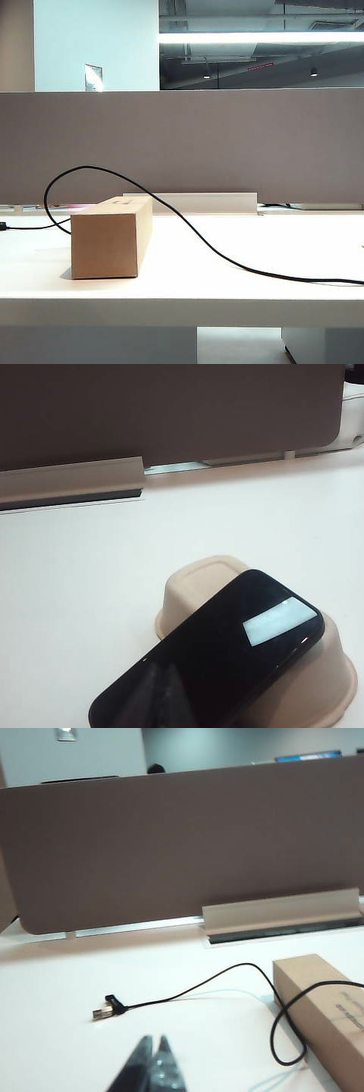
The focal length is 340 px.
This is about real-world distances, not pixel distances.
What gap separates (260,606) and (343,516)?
12.70 inches

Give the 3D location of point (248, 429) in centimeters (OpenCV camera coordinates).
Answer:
(14.3, -25.1, 73.8)

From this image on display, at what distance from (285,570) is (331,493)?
252 millimetres

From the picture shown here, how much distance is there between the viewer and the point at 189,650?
237 millimetres

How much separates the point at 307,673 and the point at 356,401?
76.4 centimetres

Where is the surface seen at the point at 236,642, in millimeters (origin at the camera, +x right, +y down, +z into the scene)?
(36, 64, 228)

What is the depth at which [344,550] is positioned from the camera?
1.381ft

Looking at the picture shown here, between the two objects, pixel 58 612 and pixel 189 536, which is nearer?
pixel 58 612

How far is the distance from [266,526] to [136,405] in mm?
398

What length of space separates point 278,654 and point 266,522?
32.5 cm

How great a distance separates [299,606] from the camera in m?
0.231

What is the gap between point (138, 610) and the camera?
369 millimetres

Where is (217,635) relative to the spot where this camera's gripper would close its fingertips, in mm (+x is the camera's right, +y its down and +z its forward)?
(30, 25, 142)

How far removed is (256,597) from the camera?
0.249m

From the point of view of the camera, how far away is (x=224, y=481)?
27.26 inches

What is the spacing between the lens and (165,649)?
0.807 ft

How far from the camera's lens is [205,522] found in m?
0.542

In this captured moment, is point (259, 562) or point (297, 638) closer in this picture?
point (297, 638)

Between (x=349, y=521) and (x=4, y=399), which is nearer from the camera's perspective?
(x=349, y=521)

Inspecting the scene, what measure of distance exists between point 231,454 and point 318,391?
0.214 metres

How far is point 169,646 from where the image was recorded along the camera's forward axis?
9.70 inches

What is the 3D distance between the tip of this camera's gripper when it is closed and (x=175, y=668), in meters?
0.143

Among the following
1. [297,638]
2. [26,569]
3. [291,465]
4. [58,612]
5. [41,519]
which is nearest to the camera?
[297,638]

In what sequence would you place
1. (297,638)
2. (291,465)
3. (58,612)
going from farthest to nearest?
(291,465), (58,612), (297,638)

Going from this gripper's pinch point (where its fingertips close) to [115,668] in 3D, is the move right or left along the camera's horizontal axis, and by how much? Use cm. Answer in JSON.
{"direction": "left", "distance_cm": 5.2}

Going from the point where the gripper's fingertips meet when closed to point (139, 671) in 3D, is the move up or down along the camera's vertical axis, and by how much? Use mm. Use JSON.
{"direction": "down", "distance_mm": 51}

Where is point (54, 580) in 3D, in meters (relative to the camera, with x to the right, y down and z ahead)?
(-0.162, 0.044, 0.446)
